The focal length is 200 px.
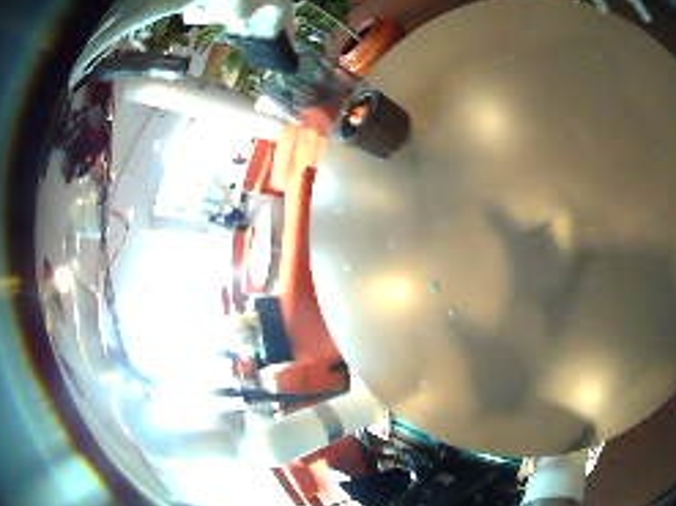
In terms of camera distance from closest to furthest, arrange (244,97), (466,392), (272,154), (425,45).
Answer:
(466,392)
(425,45)
(244,97)
(272,154)

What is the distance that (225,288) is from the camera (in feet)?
15.621

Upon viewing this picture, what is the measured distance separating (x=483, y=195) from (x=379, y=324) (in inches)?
10.98

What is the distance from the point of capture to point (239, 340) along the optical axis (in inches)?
46.92

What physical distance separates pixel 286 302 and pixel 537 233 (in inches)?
43.28

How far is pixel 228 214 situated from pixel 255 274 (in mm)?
3123

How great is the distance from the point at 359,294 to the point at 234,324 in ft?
3.652

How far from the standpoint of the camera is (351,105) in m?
0.280

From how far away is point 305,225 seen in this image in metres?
1.027

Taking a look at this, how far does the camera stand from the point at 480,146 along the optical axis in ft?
0.686

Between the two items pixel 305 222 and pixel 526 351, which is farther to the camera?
pixel 305 222

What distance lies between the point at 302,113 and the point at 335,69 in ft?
0.260

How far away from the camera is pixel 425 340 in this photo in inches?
11.02

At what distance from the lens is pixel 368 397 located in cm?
44.7

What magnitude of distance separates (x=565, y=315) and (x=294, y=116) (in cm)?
43.8

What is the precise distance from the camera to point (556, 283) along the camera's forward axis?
0.442 ft

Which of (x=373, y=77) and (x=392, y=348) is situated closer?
(x=392, y=348)

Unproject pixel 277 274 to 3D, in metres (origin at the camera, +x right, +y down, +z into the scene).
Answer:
(-0.658, 0.238, 2.294)

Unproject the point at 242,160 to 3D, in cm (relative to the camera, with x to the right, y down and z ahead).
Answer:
(-271.0, -236.6, 520.8)

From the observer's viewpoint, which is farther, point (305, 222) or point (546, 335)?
point (305, 222)

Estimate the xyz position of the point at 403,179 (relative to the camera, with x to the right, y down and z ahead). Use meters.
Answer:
(0.109, -0.128, 0.327)

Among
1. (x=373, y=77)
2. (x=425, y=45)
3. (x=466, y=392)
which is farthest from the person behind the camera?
(x=373, y=77)

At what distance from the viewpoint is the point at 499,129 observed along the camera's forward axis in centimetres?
18.4
